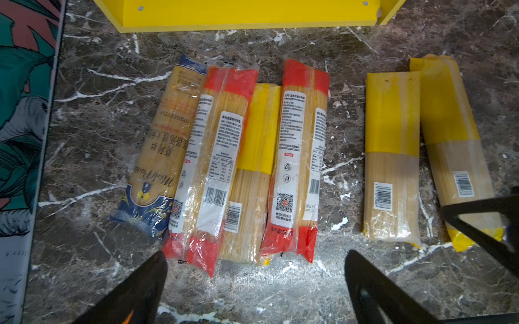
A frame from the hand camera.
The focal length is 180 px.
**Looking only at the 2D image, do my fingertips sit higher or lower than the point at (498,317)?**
Higher.

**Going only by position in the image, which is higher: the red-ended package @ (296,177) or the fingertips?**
The red-ended package @ (296,177).

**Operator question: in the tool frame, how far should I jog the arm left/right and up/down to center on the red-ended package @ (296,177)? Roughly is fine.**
Right 2 in, down 2 in.

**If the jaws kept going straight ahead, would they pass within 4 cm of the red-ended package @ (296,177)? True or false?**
False.

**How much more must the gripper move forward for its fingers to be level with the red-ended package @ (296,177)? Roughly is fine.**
6 in.

